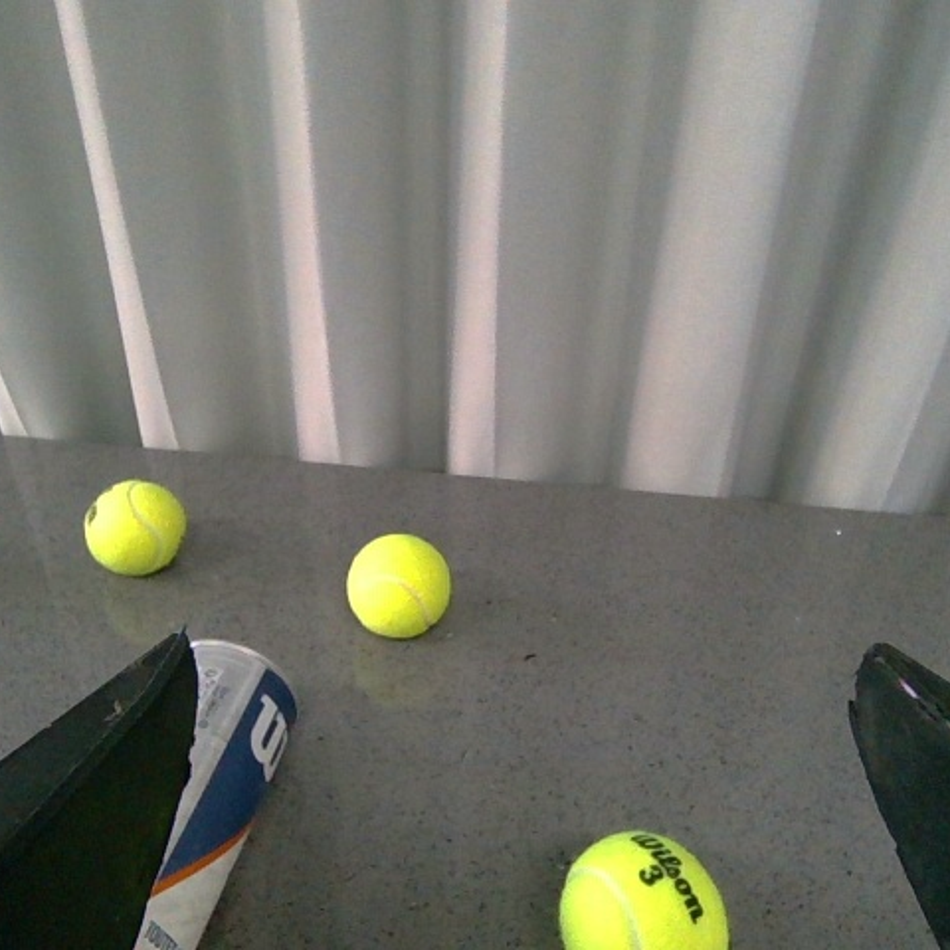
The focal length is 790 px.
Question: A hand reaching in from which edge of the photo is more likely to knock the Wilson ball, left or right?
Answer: right

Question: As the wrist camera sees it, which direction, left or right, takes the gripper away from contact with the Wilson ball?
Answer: left

